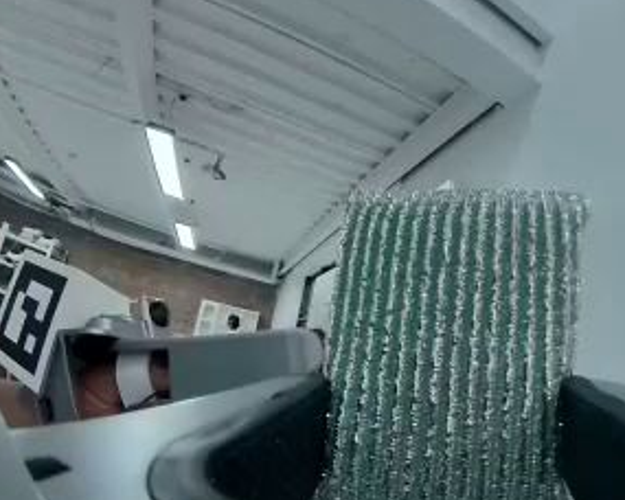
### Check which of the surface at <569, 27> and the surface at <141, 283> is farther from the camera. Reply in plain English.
Farther: the surface at <141, 283>

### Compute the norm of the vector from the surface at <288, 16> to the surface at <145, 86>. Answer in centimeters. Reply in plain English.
That's roughly 123 centimeters.

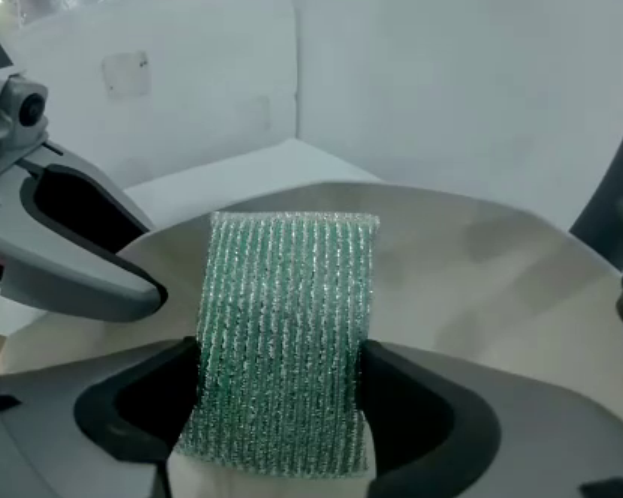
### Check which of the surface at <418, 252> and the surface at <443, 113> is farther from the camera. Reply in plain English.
Farther: the surface at <443, 113>

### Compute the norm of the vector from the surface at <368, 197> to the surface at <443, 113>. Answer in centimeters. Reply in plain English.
That's roughly 17 centimeters.

